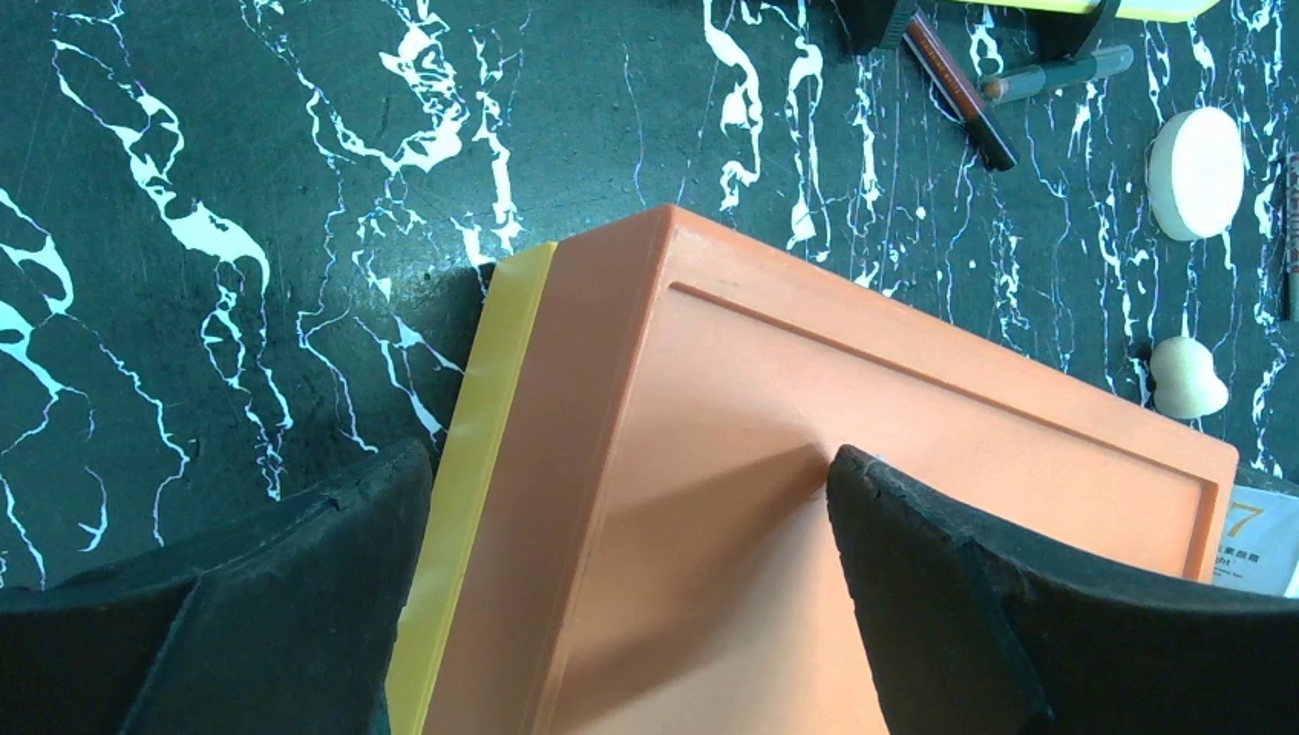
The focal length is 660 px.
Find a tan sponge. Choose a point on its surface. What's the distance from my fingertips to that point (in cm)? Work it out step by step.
Where the fingertips would meet: pixel (627, 453), depth ≈ 14.9 cm
Tan sponge: pixel (1189, 378), depth ≈ 42.8 cm
Forward = object depth - fingertip depth = 42.8 - 14.9 = 27.9 cm
Right of the fingertips ≈ 36.4 cm
Down from the fingertips ≈ -1.4 cm
Distance = sqrt(forward^2 + right^2 + down^2) = sqrt(27.9^2 + 36.4^2 + (-1.4)^2) = 45.9 cm
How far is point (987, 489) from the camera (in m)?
0.17
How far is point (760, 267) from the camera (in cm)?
13.4
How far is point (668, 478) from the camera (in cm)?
13.0
